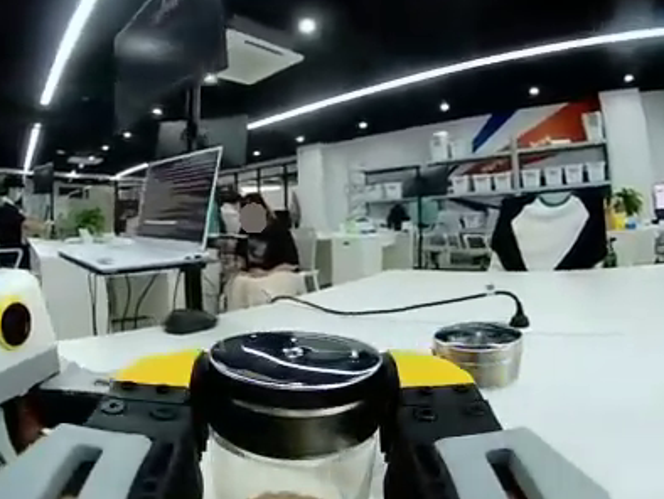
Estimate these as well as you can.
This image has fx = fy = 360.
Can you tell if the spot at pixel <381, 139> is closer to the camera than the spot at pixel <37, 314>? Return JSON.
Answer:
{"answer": false}
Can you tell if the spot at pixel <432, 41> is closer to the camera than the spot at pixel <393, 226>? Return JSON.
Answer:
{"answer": true}
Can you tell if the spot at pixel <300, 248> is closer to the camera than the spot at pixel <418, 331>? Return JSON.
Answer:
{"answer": false}
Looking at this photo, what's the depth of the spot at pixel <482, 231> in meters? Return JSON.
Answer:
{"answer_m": 4.57}
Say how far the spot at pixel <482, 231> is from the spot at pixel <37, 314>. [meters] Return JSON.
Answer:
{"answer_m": 4.96}
